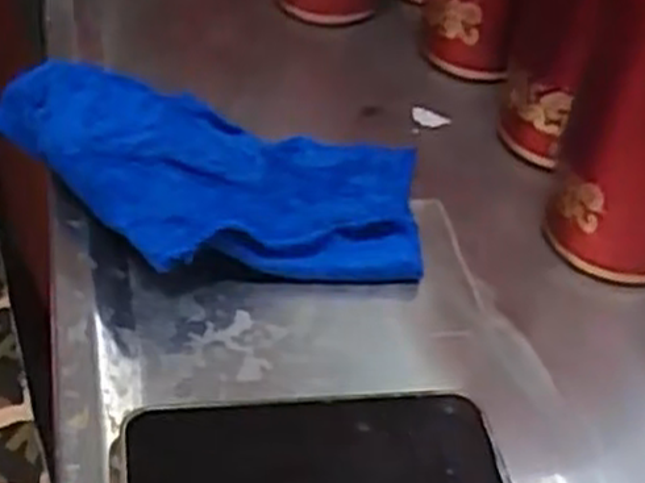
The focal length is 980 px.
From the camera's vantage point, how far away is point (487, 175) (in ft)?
1.907

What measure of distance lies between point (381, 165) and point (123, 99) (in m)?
0.144

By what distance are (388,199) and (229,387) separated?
0.156 meters

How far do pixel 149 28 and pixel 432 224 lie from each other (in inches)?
9.13

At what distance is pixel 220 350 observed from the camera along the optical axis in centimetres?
45.1

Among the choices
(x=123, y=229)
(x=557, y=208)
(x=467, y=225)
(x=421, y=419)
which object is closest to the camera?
(x=421, y=419)

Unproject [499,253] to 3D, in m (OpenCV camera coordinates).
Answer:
(0.097, 0.007, 0.549)

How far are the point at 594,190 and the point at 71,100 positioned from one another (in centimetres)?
27.1

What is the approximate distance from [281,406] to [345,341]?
2.12 inches

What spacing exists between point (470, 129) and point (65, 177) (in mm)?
240

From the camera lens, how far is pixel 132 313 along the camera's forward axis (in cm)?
46.1

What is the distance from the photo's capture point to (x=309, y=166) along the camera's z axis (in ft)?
1.761

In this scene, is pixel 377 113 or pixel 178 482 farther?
pixel 377 113

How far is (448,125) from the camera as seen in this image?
59.3 cm

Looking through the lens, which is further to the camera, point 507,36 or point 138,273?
point 507,36

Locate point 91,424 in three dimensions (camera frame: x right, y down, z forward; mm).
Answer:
(-99, 78, 407)

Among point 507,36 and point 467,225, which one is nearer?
point 467,225

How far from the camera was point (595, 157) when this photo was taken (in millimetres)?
502

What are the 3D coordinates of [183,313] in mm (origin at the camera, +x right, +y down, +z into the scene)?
(-66, 35, 464)

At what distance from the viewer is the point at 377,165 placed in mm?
546

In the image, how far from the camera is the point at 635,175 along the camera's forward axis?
0.482m

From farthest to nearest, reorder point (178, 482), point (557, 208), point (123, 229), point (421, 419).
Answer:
point (557, 208)
point (123, 229)
point (421, 419)
point (178, 482)

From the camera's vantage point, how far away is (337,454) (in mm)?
402
